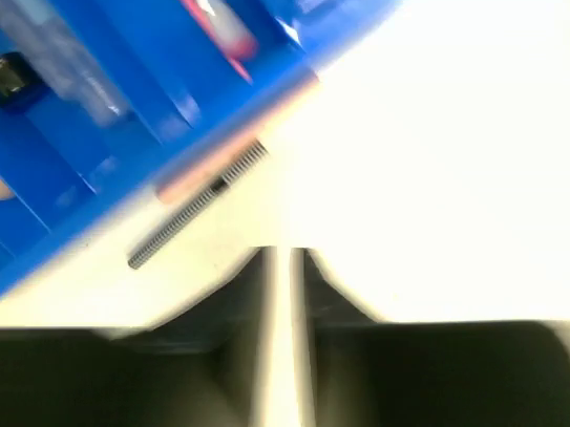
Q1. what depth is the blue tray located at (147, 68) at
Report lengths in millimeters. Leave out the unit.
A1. 247

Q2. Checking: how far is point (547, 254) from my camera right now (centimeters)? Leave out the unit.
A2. 28.1

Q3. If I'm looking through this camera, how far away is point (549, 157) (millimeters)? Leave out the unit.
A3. 261

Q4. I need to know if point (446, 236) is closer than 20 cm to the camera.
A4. Nope

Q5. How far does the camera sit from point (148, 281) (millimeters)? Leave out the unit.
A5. 303

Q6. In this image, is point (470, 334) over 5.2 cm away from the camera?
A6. Nope

